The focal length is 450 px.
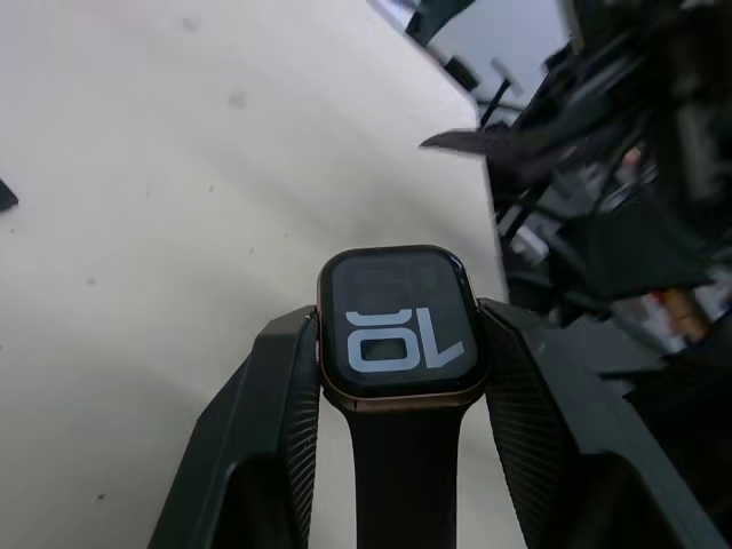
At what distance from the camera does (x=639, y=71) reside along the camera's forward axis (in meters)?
0.141

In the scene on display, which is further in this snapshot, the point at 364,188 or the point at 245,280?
the point at 364,188

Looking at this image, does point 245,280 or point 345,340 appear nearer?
point 345,340

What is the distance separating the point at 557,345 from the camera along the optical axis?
0.072 meters

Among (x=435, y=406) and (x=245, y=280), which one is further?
(x=245, y=280)

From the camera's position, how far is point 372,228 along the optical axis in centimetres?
24.7

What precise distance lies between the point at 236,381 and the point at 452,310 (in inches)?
1.83

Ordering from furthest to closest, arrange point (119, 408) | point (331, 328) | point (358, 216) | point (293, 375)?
point (358, 216) > point (119, 408) > point (331, 328) > point (293, 375)

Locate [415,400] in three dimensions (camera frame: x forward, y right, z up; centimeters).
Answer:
(8.4, 1.0, -2.4)

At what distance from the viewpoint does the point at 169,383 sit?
0.131 metres

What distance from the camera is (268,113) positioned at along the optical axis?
0.250m

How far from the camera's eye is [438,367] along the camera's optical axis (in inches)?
3.37

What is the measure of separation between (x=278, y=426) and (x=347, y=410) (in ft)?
0.091

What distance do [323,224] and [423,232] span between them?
0.084 metres

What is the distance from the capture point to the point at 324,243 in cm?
21.4

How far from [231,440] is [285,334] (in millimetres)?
26

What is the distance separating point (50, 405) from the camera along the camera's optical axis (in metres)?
0.109

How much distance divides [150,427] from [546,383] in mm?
104

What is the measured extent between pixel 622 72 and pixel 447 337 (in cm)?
11.4

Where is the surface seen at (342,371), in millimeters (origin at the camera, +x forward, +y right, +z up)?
(86, -4, -18)

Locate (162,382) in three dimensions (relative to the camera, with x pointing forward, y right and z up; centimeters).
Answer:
(12.9, -5.7, -3.1)

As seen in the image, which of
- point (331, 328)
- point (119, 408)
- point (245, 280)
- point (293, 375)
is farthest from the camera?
point (245, 280)

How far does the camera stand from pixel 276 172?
0.222 metres
